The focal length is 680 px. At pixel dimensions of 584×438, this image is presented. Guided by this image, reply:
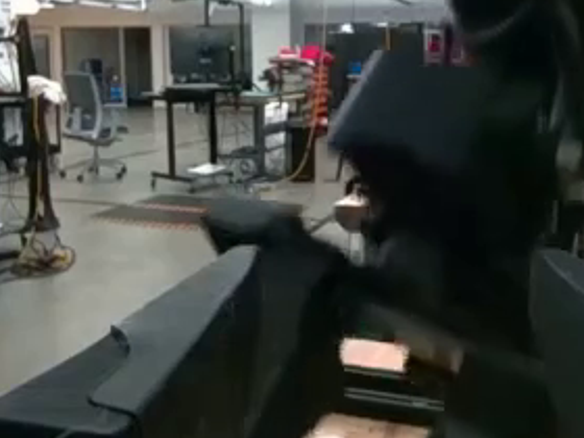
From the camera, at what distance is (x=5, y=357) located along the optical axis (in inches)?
115.48

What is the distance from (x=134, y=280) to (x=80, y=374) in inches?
152.57

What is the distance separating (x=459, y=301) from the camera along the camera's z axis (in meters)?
0.20

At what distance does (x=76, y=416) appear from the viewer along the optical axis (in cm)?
6.0

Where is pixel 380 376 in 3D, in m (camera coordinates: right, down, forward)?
(0.098, 0.169, 0.742)

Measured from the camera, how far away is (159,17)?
5832mm

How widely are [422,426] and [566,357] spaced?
0.61 m

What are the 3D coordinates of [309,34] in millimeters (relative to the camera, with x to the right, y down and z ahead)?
(161, -1597, 5735)

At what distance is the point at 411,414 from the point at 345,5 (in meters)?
5.36

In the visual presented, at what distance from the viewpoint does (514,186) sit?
0.665 ft

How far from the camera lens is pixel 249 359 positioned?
0.315 feet

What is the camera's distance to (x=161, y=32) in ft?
19.23

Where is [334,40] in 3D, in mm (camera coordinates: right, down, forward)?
(374, -1531, 5680)

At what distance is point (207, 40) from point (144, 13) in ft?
1.97

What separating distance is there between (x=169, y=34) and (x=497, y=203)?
5.97 metres

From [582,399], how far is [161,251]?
4.36 metres

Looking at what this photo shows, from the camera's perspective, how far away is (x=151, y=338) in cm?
7.4

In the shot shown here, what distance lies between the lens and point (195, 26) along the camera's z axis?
5.80 meters
